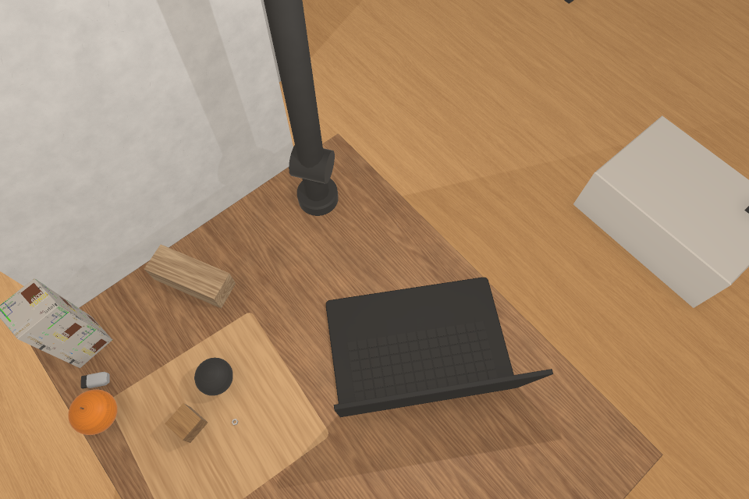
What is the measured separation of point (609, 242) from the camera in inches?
79.78

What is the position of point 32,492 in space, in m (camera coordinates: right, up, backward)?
(-1.048, -0.745, -1.655)

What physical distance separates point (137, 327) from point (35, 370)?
3.482 feet

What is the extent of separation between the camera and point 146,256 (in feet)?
5.017

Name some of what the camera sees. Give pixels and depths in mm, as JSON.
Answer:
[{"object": "cube", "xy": [186, 422], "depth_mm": 924}, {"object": "block", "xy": [190, 276], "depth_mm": 1030}]

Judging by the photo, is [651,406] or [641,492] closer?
[641,492]

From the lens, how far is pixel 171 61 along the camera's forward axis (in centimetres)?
111.4

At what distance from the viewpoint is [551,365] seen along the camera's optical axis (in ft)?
3.323

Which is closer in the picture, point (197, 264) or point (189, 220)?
point (197, 264)

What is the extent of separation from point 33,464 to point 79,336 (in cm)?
106.3

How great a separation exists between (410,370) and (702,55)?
228.8 cm

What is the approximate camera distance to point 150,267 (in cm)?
103.8

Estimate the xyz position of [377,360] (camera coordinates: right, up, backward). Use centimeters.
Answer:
(0.5, -20.6, -100.3)

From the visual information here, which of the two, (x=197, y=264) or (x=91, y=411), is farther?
(x=197, y=264)

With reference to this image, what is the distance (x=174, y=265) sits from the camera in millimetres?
1040

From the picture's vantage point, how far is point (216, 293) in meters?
1.016

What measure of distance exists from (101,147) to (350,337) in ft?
2.209

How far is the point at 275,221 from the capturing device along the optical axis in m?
1.141
